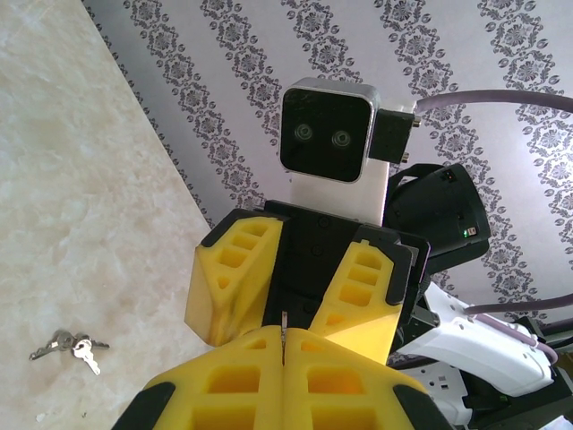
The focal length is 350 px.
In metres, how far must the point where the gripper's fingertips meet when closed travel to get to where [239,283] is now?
0.036

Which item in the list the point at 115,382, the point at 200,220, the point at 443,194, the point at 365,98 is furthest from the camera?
the point at 200,220

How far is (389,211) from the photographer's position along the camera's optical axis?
0.240 meters

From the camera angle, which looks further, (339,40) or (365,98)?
(339,40)

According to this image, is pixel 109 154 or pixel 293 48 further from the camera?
pixel 293 48

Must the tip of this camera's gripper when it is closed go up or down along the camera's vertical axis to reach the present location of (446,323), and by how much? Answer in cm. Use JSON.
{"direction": "down", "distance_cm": 6.0}

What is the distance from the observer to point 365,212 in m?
0.185

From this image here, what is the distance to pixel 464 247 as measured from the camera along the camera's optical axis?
0.805ft

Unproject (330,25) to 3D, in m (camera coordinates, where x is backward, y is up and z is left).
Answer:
(-0.603, 0.331, -0.087)

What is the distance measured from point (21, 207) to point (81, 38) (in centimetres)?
35.2

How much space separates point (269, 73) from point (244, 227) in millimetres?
564

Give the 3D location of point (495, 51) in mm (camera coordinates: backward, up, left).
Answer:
(-560, 268, -346)

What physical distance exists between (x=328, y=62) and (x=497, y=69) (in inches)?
10.90

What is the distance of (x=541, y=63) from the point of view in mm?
552

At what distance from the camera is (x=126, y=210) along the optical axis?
51.8 cm

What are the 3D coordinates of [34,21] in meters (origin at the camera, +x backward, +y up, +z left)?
(-0.503, 0.284, 0.355)

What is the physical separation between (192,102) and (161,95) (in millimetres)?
69

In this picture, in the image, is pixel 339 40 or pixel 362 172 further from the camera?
pixel 339 40

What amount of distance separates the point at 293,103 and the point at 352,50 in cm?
51.7

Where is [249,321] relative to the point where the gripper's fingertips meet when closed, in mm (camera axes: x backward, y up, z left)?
(-51, -8, 14)

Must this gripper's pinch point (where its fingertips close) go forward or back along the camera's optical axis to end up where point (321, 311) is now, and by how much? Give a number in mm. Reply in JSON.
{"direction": "forward", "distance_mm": 20}

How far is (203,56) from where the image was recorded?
669mm

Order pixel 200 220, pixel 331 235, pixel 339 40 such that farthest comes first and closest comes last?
pixel 200 220
pixel 339 40
pixel 331 235

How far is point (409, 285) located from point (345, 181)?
2.36 inches

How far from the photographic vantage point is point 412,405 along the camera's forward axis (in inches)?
2.26

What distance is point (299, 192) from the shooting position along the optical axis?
19.4cm

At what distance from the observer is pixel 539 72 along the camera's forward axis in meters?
0.557
